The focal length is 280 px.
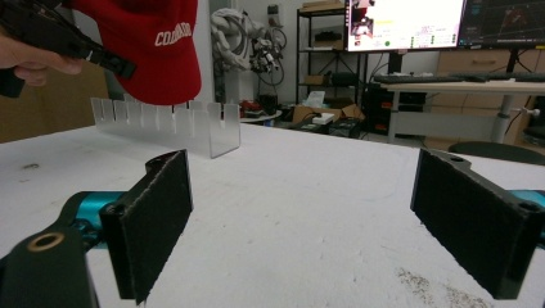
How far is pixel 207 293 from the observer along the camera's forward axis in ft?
0.56

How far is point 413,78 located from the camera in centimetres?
140.4

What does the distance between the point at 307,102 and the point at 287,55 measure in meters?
0.87

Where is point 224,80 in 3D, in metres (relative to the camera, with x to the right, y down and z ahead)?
(-0.570, -0.872, 3.313)

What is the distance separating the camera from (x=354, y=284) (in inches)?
6.92

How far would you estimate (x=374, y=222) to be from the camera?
0.24 m

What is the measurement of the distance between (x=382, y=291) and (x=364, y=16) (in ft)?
5.26

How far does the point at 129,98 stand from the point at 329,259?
16.74 inches

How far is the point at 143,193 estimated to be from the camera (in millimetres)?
70

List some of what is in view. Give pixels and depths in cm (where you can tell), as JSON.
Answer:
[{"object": "cap", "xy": [154, 44], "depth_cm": 36.4}, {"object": "clear slotted rack", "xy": [163, 122]}]

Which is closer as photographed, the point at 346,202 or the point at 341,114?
the point at 346,202

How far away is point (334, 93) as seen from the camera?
330.5 centimetres

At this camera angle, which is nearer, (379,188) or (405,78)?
(379,188)

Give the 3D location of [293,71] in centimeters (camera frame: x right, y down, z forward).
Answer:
(26.6, -102.9, 348.7)

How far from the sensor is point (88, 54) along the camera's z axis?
33.2 centimetres

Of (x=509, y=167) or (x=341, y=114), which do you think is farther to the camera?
(x=341, y=114)

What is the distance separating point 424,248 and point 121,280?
0.691 feet

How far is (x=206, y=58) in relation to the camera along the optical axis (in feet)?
7.96
